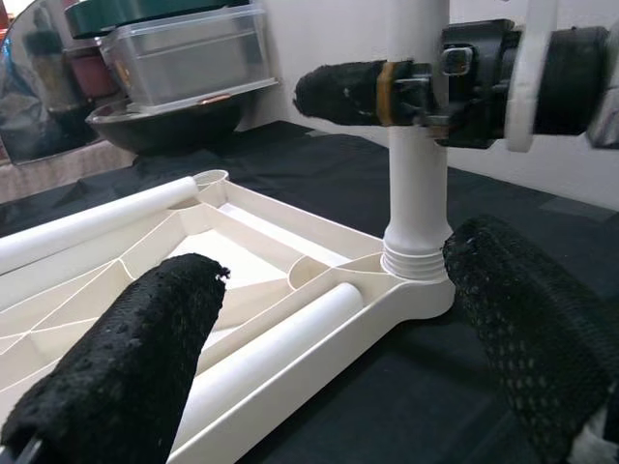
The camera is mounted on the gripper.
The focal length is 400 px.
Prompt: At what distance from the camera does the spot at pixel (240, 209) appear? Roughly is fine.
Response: 475 millimetres

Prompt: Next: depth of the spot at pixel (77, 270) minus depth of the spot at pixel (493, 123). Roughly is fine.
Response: 212 millimetres

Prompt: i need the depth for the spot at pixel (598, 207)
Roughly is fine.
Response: 364 millimetres

